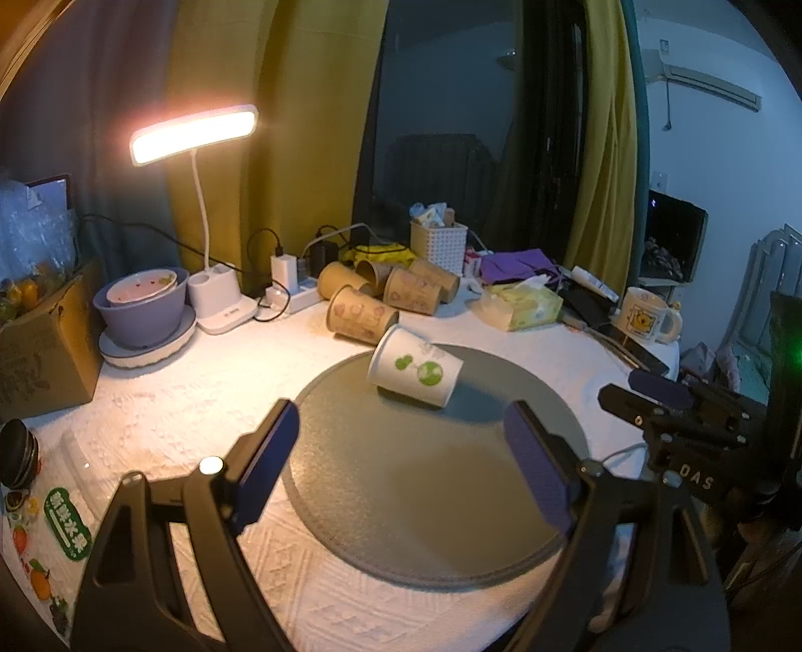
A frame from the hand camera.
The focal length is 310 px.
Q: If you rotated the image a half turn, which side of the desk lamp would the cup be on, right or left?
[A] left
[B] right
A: [A]
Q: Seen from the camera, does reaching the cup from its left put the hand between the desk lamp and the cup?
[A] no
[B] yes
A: [B]
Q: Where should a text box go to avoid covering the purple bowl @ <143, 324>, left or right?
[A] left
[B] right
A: [B]
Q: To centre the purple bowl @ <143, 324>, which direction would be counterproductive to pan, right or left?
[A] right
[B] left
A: [A]
